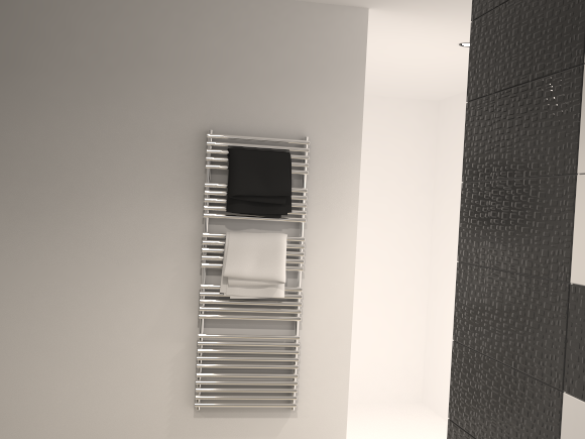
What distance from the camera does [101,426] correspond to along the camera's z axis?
13.5ft

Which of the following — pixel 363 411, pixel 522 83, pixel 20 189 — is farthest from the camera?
pixel 363 411

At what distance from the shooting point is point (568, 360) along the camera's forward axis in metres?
2.22

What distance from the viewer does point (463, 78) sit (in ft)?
20.1

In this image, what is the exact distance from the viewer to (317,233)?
13.9 feet

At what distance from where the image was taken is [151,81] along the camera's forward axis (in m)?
4.12

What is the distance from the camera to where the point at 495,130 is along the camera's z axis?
111 inches

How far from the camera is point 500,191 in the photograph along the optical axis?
9.02 ft

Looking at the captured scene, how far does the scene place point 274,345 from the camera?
417 cm

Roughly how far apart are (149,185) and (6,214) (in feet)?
2.06

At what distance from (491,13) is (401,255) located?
181 inches

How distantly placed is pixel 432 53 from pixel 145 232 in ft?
7.15

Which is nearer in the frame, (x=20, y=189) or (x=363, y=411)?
(x=20, y=189)

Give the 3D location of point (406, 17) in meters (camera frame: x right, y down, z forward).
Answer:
(0.56, -0.99, 4.40)

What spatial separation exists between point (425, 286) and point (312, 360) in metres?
3.34

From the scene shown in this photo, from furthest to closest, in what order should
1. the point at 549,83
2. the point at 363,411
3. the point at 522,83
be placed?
the point at 363,411
the point at 522,83
the point at 549,83

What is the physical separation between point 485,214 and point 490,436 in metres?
0.71

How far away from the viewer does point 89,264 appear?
4.09 m

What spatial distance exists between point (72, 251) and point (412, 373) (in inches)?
160

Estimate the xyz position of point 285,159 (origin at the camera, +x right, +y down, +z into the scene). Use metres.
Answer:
(-0.03, -0.27, 4.11)

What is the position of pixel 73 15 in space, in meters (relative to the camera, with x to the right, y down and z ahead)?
(-0.96, -0.89, 4.07)

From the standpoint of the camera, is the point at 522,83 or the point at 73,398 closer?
the point at 522,83
